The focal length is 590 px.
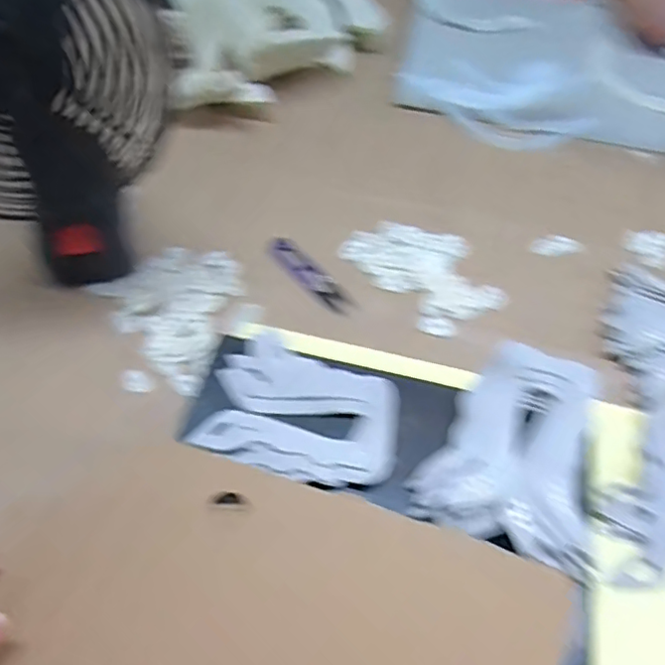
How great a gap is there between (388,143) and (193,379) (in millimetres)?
341

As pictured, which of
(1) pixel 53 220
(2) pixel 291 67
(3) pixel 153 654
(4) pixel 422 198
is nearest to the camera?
(3) pixel 153 654

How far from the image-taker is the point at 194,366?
1.593 ft

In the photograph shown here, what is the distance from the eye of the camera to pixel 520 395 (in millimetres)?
428

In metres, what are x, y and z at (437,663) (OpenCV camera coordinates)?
(0.065, 0.205, 0.367)

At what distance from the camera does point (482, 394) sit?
1.415ft

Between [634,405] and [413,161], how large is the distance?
1.070 feet

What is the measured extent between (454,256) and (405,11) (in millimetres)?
410

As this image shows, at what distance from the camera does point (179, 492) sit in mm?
392

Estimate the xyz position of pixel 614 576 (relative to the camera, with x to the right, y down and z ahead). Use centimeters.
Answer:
(19.5, 16.8, 40.9)

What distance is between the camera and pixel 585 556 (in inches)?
14.86

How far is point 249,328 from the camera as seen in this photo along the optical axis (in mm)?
506

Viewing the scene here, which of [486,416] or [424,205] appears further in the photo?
[424,205]

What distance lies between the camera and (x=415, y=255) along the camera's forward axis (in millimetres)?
554

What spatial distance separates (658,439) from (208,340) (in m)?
0.36

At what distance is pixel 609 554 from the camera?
414 millimetres

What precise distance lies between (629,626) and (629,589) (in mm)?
24

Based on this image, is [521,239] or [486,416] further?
[521,239]

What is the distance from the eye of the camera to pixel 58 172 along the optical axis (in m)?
0.44

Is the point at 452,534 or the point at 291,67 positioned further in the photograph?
the point at 291,67

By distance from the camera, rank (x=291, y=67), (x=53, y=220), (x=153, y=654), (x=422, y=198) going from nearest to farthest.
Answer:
(x=153, y=654) < (x=53, y=220) < (x=422, y=198) < (x=291, y=67)

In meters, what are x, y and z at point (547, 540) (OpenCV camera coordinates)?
(0.137, 0.133, 0.379)

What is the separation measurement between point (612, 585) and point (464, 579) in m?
0.11
